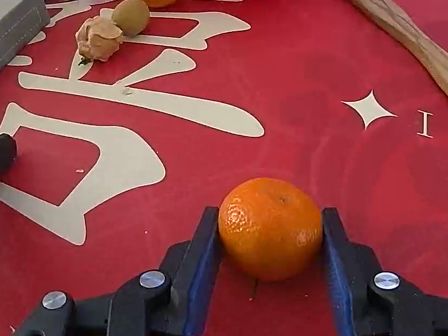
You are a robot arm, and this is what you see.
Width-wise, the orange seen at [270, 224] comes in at 3.5 cm.
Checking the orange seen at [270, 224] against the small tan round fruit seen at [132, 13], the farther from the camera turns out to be the small tan round fruit.
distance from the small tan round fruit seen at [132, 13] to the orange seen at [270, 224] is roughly 16.8 cm
